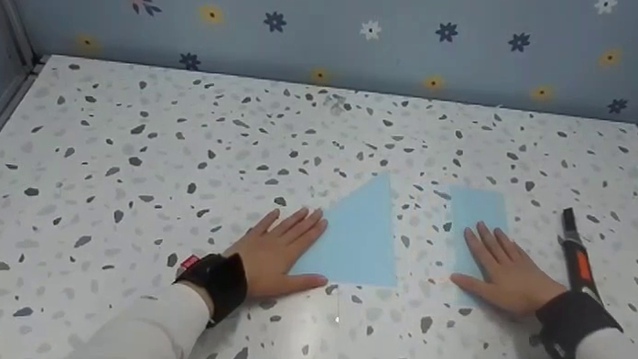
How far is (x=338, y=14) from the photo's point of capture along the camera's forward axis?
0.81m

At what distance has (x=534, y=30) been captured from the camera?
81.4cm

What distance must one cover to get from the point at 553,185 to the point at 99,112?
2.453 ft

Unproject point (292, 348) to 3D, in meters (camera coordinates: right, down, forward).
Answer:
(-0.031, 0.196, 0.563)

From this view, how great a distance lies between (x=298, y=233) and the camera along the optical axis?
653 millimetres

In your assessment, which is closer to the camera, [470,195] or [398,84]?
[470,195]

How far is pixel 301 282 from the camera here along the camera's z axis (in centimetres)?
60.5

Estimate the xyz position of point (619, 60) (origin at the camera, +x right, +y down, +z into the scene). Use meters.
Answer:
(0.549, -0.219, 0.859)

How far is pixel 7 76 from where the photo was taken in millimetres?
856

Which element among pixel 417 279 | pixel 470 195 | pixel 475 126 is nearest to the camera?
pixel 417 279

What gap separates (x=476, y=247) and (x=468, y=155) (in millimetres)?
196

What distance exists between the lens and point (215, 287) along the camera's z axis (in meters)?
0.50

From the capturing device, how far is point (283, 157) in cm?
75.9

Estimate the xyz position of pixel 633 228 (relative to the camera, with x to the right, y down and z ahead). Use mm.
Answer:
(499, 78, 748)

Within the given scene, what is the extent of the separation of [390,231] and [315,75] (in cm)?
35.5

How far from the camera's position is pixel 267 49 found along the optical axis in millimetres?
860

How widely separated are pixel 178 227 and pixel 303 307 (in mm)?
203

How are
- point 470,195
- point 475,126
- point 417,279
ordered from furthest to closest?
point 475,126
point 470,195
point 417,279

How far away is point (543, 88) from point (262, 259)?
25.48 inches

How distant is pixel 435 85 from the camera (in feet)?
2.97

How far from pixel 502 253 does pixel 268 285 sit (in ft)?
1.07

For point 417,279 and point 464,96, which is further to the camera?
point 464,96

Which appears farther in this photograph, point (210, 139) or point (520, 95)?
point (520, 95)
